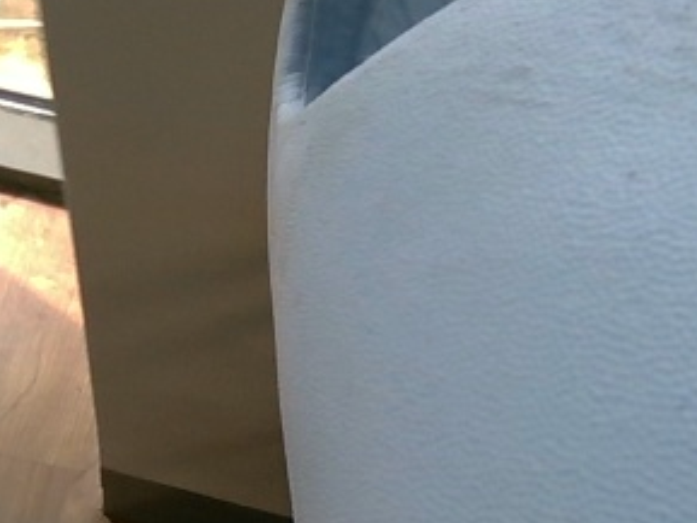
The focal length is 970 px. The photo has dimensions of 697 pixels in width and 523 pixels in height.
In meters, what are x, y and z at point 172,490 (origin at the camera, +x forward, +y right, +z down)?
(0.715, -0.134, 0.175)

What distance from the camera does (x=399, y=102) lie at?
80mm

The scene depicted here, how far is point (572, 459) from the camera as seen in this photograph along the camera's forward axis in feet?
0.214

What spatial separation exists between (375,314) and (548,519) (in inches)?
0.79

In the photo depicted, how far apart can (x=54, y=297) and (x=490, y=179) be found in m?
0.888

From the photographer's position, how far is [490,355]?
69mm

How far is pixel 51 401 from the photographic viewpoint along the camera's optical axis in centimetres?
84.1

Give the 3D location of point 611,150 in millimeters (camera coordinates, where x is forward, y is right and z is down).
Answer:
(69, 18, -7)

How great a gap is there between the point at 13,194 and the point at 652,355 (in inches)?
38.64

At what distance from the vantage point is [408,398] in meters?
0.072

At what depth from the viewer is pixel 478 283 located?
0.070 meters

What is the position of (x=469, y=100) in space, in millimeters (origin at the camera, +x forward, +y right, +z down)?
(76, 9, -12)

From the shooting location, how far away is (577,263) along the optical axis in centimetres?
6.7

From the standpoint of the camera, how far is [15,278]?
91.2 centimetres

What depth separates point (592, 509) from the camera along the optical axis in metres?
0.065
